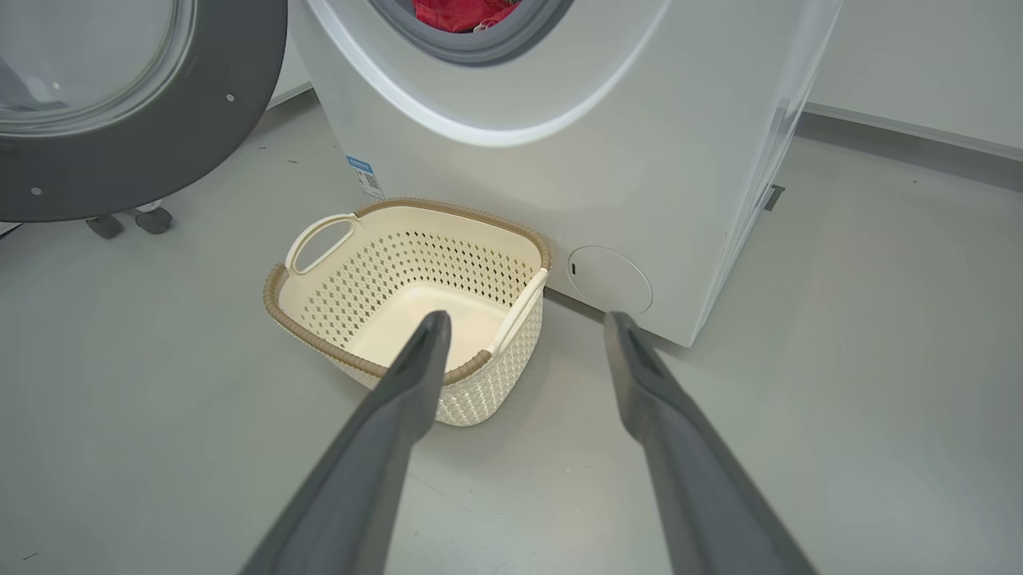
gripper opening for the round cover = 0.110 m.
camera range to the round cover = 0.471 m.
